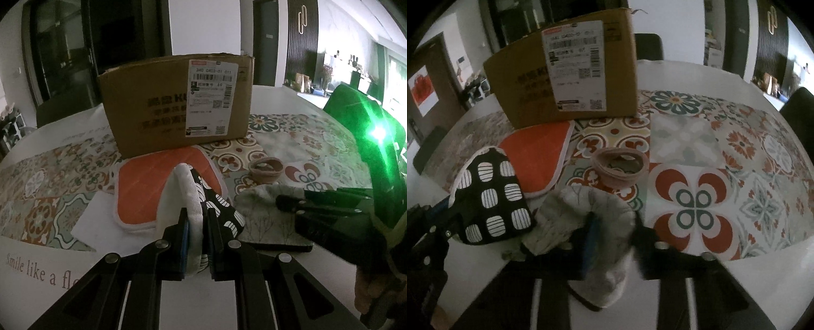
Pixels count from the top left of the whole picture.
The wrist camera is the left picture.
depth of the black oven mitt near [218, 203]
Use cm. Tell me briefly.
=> Looks like 15.1 cm.
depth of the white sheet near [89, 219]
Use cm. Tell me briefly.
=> Looks like 17.3 cm.
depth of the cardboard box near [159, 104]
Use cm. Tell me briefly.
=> Looks like 22.5 cm.
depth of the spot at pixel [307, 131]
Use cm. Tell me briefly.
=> Looks like 34.6 cm.
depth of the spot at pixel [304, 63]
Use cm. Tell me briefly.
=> Looks like 198.1 cm.
